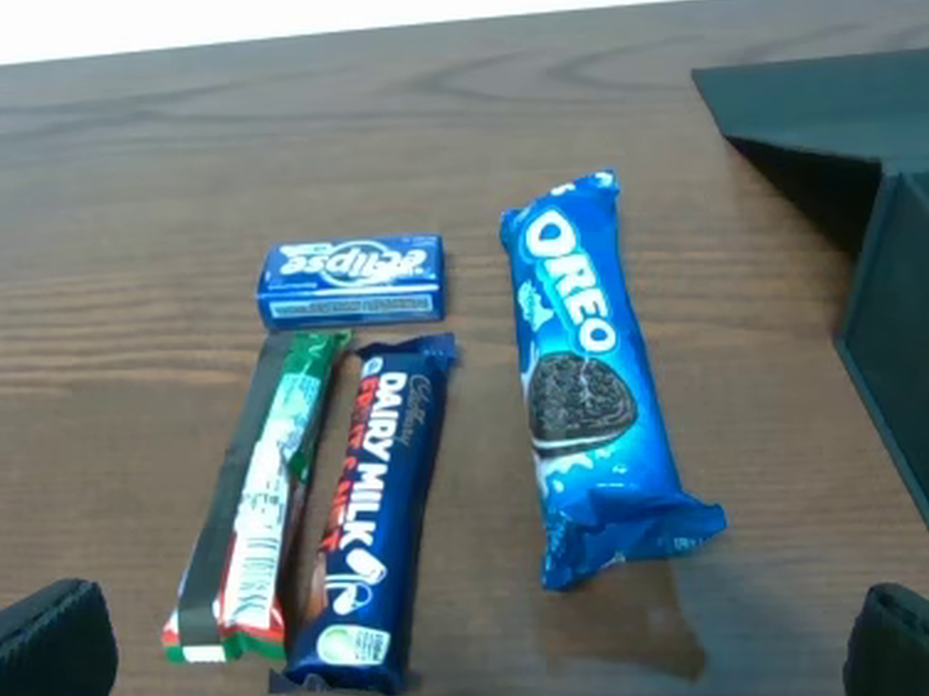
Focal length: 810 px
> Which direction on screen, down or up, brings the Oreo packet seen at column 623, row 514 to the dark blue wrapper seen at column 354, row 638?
down
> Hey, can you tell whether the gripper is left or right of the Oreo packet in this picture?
left
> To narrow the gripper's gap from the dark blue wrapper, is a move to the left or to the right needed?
left
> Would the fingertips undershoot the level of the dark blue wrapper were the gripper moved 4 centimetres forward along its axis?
yep
